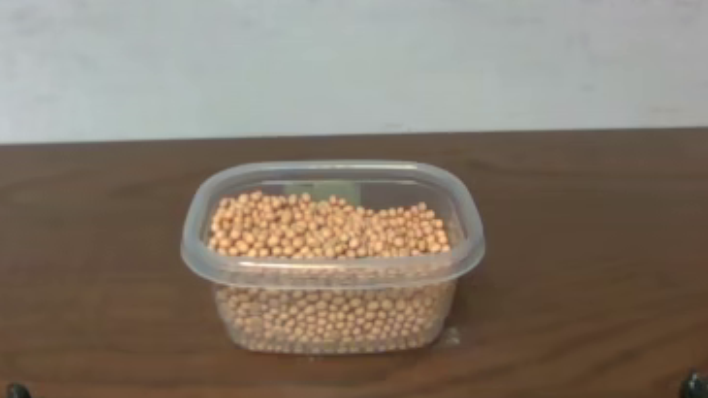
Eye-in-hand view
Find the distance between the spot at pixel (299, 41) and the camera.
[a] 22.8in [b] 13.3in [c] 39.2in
[a]

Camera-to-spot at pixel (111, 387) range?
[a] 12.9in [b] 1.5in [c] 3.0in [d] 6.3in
[a]

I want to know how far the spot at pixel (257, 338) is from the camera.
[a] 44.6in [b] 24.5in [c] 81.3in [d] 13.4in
[d]

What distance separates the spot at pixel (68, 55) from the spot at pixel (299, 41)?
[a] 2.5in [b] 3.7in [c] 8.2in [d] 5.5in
[c]

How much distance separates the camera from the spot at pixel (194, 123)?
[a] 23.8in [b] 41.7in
[a]

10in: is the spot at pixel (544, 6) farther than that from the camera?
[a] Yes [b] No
[a]

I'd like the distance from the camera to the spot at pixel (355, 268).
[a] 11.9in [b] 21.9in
[a]

